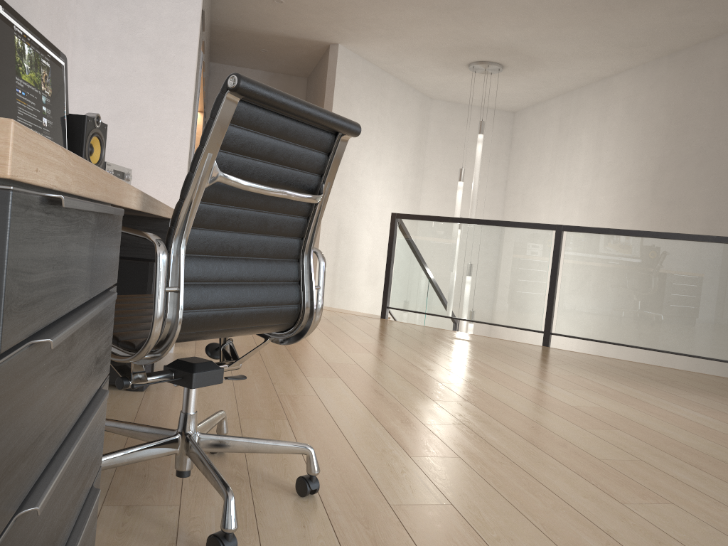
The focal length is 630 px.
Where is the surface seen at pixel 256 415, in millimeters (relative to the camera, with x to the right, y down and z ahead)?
(-407, 539, 2383)

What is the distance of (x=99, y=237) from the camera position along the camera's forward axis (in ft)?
2.74

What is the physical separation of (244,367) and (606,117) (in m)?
5.13

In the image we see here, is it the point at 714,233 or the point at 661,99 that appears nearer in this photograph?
the point at 714,233

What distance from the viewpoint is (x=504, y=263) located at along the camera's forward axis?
5372 mm

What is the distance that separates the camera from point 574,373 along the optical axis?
402cm

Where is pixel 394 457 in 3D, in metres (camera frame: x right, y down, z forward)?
(0.10, 0.60, 2.07)

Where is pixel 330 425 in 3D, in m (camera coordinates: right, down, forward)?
(-0.12, 0.57, 2.35)

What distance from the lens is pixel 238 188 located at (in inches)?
52.1

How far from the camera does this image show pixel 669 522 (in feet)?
5.78

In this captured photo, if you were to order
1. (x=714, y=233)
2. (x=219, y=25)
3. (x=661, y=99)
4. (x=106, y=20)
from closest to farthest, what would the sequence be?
1. (x=106, y=20)
2. (x=714, y=233)
3. (x=661, y=99)
4. (x=219, y=25)

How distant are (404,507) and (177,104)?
8.13 feet

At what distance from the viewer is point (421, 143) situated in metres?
8.31

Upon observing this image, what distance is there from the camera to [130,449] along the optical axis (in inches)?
57.7

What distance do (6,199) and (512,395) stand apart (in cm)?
299

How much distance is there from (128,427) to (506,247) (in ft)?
13.7

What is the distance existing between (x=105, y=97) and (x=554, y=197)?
5.58 meters

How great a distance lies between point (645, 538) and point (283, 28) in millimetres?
5699

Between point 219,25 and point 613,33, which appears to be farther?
point 219,25

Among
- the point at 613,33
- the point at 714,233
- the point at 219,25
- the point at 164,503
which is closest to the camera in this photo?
the point at 164,503

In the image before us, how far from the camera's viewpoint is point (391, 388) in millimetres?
3067

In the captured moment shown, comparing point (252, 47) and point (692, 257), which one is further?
point (252, 47)

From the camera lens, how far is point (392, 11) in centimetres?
542
